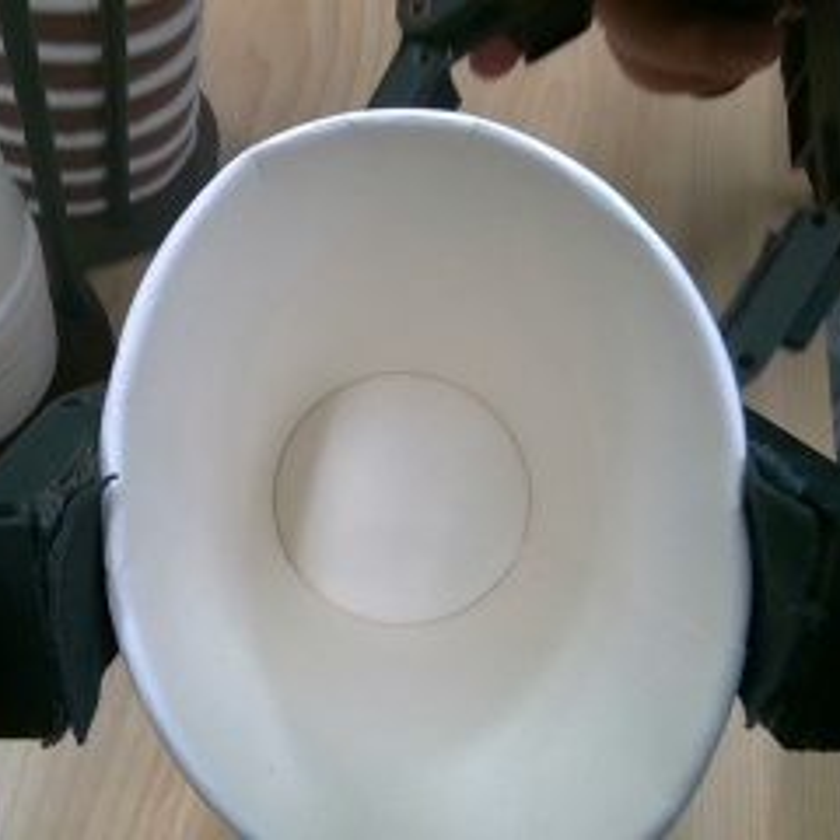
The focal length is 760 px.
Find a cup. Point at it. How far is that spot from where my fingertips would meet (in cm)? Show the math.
Where the fingertips would meet: pixel (376, 470), depth ≈ 11.4 cm
Cup: pixel (428, 474), depth ≈ 12.1 cm
Ahead = object depth − fingertip depth = 12.1 − 11.4 = 0.7 cm
Right of the fingertips ≈ 0.9 cm
Down from the fingertips ≈ 0.1 cm
Straight-line distance = √(ahead² + right² + down²) = √(0.7² + 0.9² + 0.1²) = 1.1 cm
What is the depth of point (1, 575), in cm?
6.9
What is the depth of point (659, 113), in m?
0.344
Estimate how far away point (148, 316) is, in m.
0.080
